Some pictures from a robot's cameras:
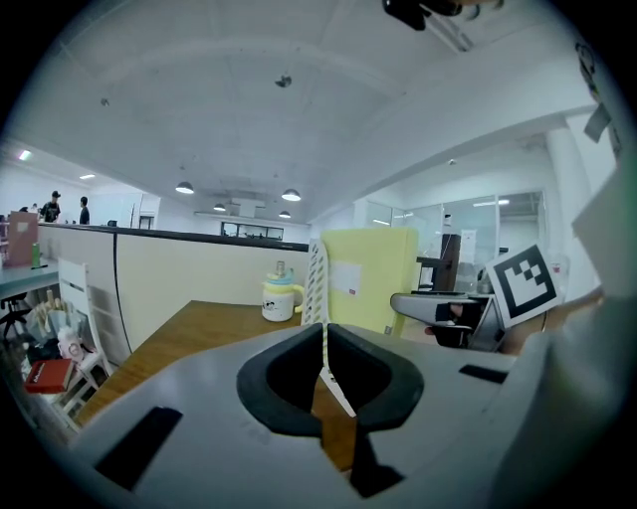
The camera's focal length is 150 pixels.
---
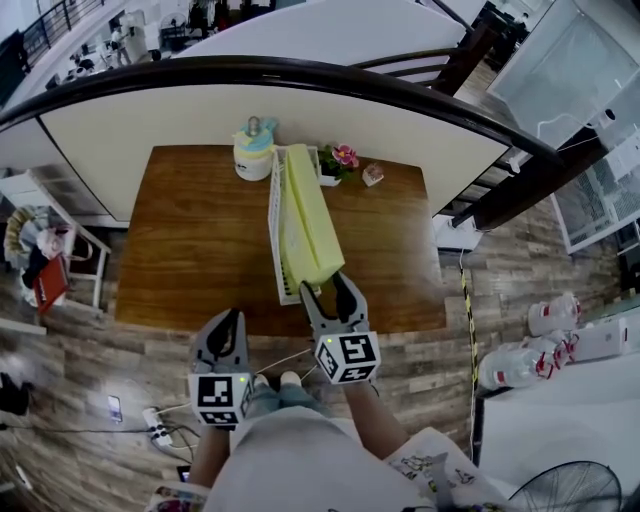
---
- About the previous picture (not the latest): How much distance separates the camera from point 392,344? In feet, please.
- 0.2 ft.
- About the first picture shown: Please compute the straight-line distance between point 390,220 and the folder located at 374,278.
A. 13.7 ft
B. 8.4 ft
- A. 13.7 ft
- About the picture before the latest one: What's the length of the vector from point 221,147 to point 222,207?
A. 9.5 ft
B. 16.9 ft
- A. 9.5 ft
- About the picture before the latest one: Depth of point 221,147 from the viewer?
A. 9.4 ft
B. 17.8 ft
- A. 9.4 ft
